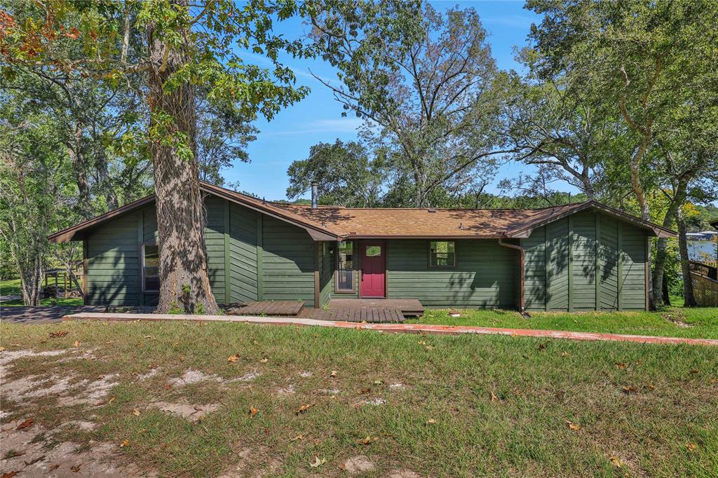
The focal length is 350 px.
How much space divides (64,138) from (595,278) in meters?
22.0

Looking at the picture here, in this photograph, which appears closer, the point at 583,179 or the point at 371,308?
the point at 371,308

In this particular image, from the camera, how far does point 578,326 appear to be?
1020 centimetres

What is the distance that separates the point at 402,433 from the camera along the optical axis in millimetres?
2939

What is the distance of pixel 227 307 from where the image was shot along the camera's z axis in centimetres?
1022

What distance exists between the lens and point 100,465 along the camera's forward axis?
2.65 meters

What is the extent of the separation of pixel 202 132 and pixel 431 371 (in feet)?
71.8

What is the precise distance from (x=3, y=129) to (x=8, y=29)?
1047 centimetres

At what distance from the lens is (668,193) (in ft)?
63.2

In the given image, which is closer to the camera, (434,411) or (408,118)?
(434,411)

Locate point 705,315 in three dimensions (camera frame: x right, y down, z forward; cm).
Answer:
(1090, 241, 1097)

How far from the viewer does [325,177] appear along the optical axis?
33406 mm

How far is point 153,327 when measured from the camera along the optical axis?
18.9 ft

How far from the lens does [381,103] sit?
17531mm

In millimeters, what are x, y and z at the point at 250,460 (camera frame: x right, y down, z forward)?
(-828, 1697, 2668)

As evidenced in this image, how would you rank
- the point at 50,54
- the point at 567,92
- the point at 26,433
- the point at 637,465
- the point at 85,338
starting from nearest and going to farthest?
the point at 637,465 < the point at 26,433 < the point at 85,338 < the point at 50,54 < the point at 567,92

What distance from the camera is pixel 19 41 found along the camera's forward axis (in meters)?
6.60

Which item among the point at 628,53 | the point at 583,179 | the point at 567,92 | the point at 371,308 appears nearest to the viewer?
the point at 371,308

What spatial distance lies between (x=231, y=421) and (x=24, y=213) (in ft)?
56.9

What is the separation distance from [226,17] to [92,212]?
48.0 feet

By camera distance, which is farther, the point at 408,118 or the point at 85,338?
the point at 408,118

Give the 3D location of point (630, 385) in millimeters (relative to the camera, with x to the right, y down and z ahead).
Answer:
(2881, 1550, 3699)

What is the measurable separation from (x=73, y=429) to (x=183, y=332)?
7.78 feet
